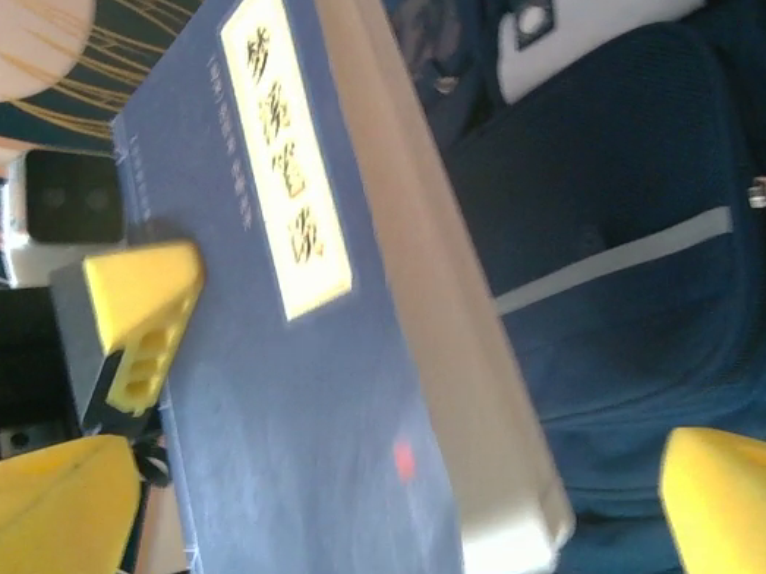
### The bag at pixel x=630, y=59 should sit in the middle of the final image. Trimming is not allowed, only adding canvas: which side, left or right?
right

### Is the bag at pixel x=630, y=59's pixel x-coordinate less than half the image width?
no

